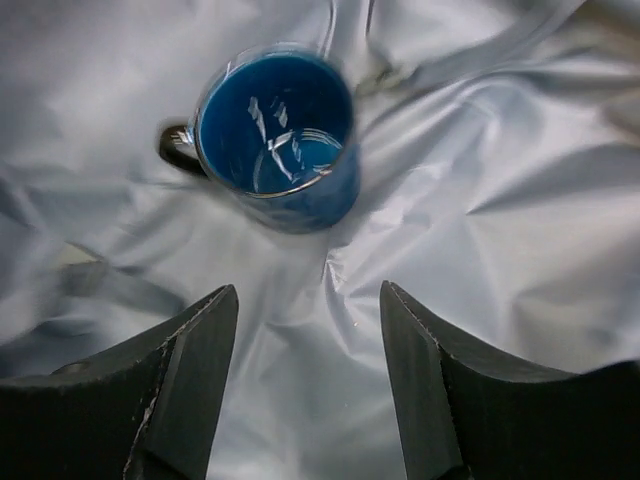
<question>Where in the image do you see the blue mug, and how far from the camera (in inches)?</question>
<answer><278, 129>, 10.5 inches</answer>
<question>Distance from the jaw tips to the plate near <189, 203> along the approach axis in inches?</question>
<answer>Not in this picture.</answer>
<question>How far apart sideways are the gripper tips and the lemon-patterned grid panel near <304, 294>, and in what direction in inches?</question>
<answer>Can't see any lemon-patterned grid panel.</answer>
